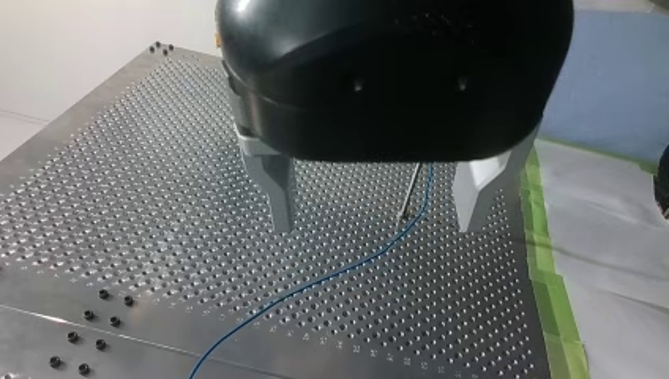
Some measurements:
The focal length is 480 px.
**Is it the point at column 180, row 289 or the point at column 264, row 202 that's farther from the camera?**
I think the point at column 264, row 202.

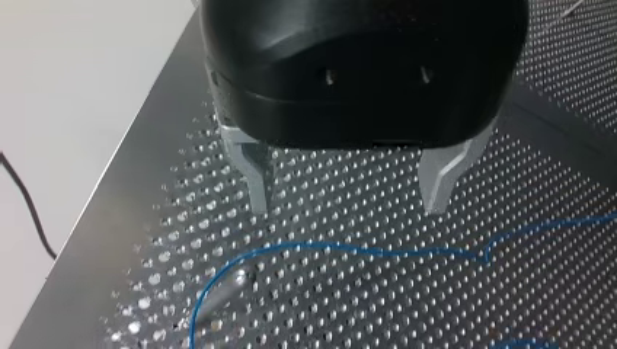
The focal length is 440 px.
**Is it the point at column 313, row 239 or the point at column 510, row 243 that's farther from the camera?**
I think the point at column 510, row 243.

